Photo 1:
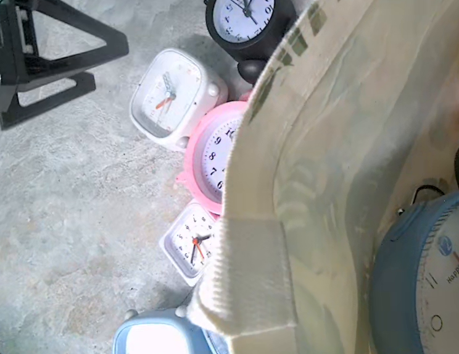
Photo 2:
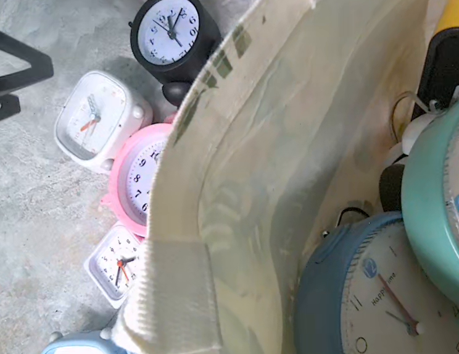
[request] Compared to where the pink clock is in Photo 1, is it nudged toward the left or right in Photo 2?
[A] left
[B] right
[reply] A
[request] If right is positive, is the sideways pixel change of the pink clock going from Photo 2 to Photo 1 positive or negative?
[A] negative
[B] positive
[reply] B
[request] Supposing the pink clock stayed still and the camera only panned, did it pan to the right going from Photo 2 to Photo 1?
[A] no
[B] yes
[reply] A
